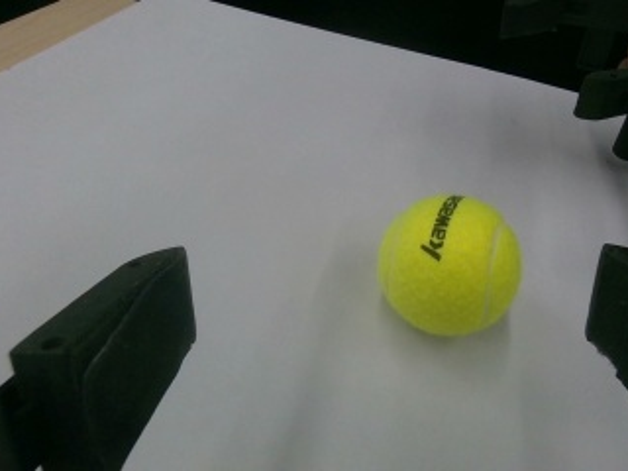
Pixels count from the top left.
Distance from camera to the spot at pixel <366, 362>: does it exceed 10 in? No.
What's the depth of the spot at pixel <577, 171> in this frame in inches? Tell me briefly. Its depth is about 12.2 in.
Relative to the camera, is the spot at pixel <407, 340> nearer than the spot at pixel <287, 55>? Yes.
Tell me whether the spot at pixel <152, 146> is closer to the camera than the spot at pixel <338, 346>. No.
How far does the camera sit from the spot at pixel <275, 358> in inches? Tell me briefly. Maybe 7.9 in.
